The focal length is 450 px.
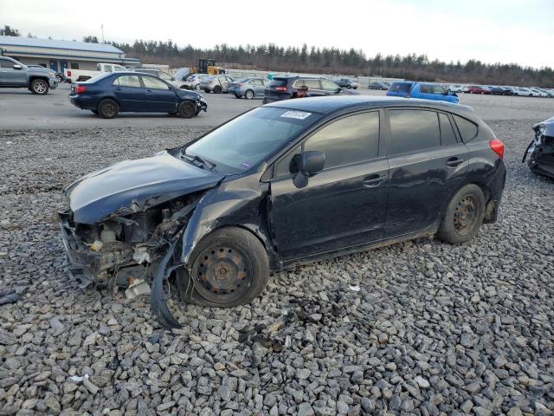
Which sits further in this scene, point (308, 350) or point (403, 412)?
point (308, 350)

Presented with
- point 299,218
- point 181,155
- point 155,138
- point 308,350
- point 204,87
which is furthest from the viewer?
point 204,87

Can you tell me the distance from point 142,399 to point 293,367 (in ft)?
3.25

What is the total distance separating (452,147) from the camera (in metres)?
4.86

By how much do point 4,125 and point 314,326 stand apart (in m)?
12.2

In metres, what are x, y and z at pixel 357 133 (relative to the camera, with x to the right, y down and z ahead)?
(0.77, -0.71, 4.28)

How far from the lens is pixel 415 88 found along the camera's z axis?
2373cm

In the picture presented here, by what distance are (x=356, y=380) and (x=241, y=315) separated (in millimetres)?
1090

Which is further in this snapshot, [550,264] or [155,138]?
[155,138]

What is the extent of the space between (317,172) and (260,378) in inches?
71.4

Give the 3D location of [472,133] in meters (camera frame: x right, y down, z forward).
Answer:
(2.23, -0.86, 5.10)

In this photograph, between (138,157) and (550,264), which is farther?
(138,157)

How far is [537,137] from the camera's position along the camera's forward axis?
28.3 feet

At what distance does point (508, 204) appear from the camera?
277 inches

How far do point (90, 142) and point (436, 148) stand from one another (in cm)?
860

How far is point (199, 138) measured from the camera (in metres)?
4.98

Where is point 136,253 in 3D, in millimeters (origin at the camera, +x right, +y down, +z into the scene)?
(-1119, 361, 3553)

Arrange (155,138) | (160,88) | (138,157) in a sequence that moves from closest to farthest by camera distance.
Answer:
(138,157) → (155,138) → (160,88)

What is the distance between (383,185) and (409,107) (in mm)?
997

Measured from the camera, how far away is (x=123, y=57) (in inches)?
2562

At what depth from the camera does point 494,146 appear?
5176 mm

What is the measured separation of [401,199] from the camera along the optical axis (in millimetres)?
4434

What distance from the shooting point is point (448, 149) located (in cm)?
482
